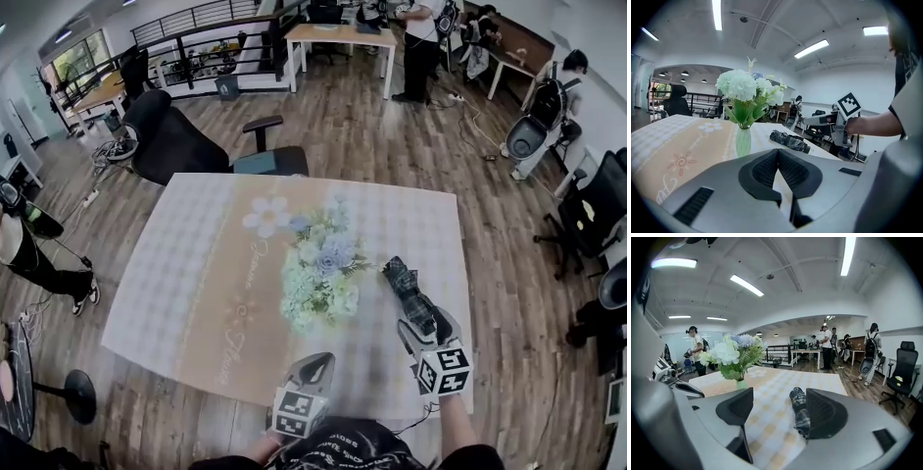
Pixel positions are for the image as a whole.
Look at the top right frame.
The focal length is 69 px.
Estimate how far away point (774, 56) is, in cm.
276.0
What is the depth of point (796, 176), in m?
0.065
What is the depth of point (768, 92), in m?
0.144
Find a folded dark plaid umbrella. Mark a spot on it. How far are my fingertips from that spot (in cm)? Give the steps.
Where the fingertips would meet: pixel (781, 147), depth ≈ 11.0 cm
Folded dark plaid umbrella: pixel (789, 140), depth ≈ 37.6 cm
Forward = object depth - fingertip depth = 37.6 - 11.0 = 26.6 cm
Right of the fingertips ≈ 6.1 cm
Down from the fingertips ≈ 8.7 cm
Total distance = sqrt(forward^2 + right^2 + down^2) = sqrt(26.6^2 + 6.1^2 + 8.7^2) = 28.6 cm
